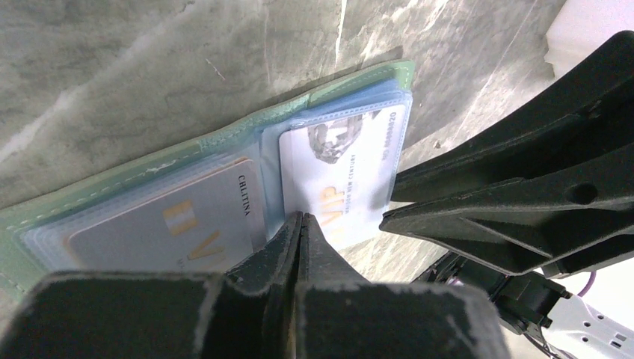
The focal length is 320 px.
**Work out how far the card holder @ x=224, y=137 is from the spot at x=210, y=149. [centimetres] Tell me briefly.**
Estimated: 0.6 centimetres.

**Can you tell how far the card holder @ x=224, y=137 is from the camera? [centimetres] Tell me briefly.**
Roughly 10.3 centimetres from the viewpoint.

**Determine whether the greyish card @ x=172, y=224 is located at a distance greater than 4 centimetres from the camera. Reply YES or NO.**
YES

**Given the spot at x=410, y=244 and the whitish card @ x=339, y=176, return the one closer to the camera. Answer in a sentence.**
The whitish card @ x=339, y=176 is closer.

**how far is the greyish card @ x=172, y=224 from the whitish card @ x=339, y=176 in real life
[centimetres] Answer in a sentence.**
It's about 7.3 centimetres.

